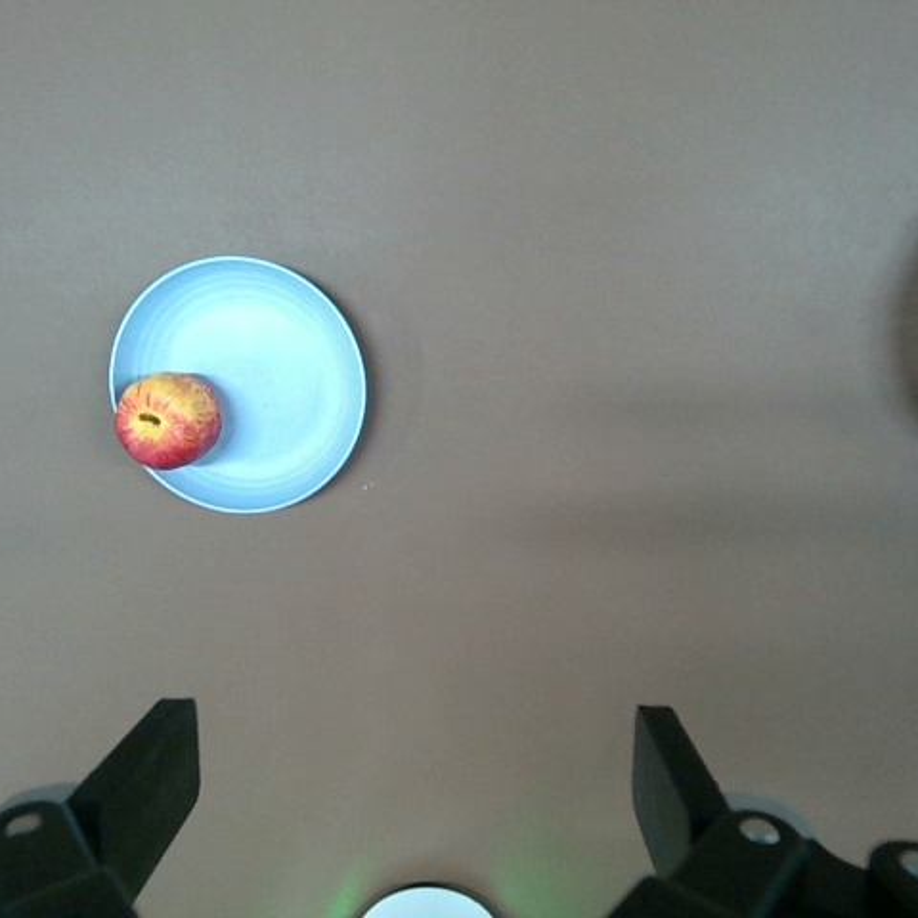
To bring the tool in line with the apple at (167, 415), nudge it left.
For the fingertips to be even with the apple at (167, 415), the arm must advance 38.2 centimeters.
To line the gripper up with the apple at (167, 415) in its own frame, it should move 20.7 centimeters left and 6.6 centimeters up.
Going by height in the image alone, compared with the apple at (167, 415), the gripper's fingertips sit lower.
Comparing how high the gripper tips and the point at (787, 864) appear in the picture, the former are higher.
